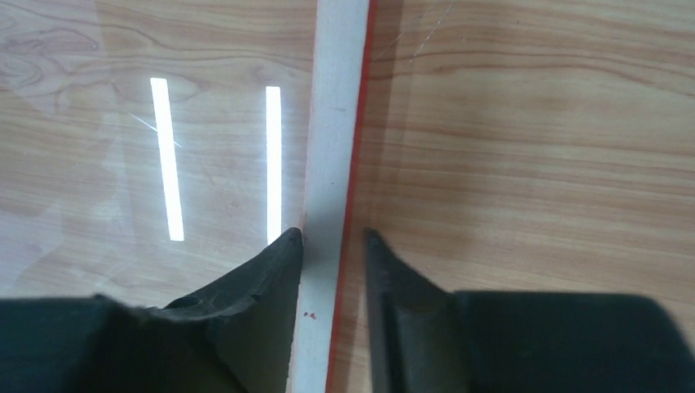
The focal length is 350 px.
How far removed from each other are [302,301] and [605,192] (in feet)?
0.401

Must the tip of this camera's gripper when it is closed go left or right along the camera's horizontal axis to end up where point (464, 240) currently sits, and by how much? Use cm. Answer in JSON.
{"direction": "right", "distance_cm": 5.6}

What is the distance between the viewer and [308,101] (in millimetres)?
142

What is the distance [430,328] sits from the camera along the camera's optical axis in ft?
0.119

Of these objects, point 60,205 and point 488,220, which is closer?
point 488,220

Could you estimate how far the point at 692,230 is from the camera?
125mm

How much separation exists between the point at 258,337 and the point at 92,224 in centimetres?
16.8

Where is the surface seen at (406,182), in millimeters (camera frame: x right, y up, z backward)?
(26, 5, -143)

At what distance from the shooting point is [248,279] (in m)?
0.090

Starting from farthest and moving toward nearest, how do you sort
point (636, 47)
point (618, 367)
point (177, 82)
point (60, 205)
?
1. point (60, 205)
2. point (177, 82)
3. point (636, 47)
4. point (618, 367)

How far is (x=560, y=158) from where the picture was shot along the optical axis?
127mm

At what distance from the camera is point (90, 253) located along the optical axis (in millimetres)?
199

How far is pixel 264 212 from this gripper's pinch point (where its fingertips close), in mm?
35

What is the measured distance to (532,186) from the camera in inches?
5.22

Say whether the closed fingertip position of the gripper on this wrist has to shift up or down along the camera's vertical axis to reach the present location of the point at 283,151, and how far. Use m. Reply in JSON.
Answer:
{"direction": "up", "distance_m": 0.036}

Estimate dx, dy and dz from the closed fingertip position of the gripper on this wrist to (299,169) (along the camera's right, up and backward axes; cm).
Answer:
(-1.3, 2.9, -0.3)

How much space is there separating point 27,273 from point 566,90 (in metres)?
0.303

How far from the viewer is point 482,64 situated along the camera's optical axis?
12.3 centimetres

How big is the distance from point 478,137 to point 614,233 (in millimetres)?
63

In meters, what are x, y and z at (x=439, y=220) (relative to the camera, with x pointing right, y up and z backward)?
(0.040, -0.011, -0.145)

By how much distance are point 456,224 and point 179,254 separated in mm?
140

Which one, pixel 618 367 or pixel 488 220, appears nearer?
pixel 618 367

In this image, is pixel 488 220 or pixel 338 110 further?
pixel 488 220

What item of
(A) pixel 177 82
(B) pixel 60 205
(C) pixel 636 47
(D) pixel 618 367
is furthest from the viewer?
(B) pixel 60 205

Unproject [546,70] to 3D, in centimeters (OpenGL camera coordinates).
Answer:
(6.9, 4.3, -11.9)

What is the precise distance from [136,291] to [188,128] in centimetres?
10.7

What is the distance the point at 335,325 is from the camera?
17.2cm
